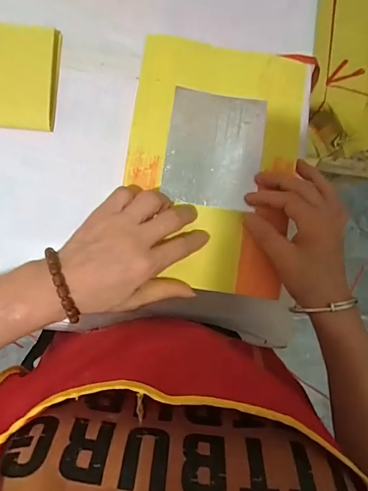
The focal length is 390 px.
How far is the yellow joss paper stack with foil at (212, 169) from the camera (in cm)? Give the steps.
Opposite edges: (235, 49), (195, 289)
Real size ≈ 22.3 cm
Size in the image = √((235 - 195)² + (289 - 49)²) = 243 px
Depth = focal length × real size / size in the image = 390 × 22.3 / 243 = 35.8 cm
